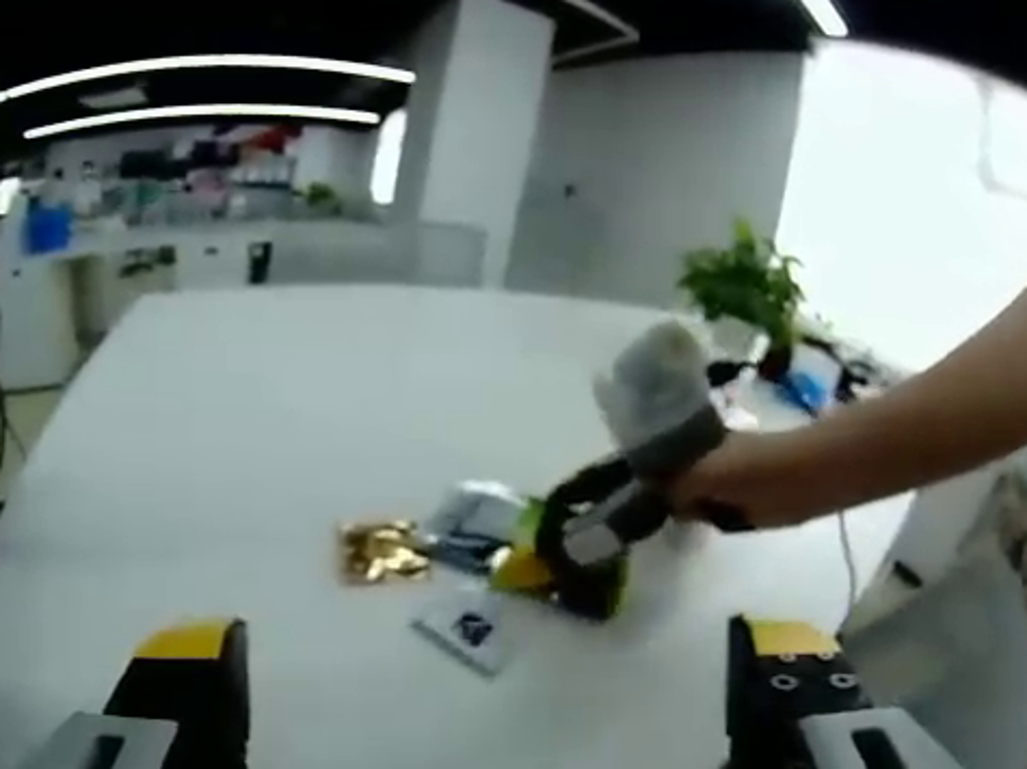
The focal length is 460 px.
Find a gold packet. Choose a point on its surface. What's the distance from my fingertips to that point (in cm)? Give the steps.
Where the fingertips would meet: pixel (463, 604), depth: about 12.4 cm
Gold packet: pixel (377, 554), depth: about 31.8 cm
Ahead = object depth - fingertip depth = 31.8 - 12.4 = 19.4 cm
Right of the fingertips: about -6.6 cm
Down from the fingertips: about 4.1 cm
Total distance = sqrt(ahead^2 + right^2 + down^2) = sqrt(19.4^2 + (-6.6)^2 + 4.1^2) = 20.9 cm
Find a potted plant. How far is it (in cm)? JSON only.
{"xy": [742, 284], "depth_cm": 92.0}
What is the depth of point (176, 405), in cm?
45.0
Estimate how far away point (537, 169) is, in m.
3.23
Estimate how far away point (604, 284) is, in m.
2.96
